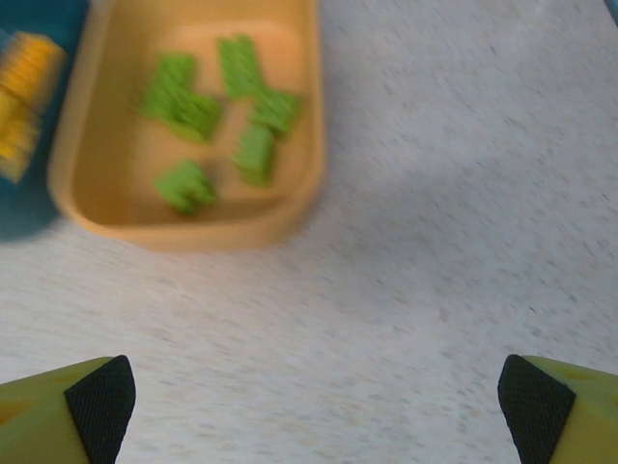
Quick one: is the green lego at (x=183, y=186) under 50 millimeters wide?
Yes.

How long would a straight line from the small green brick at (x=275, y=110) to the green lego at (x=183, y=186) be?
About 92 millimeters, straight-line.

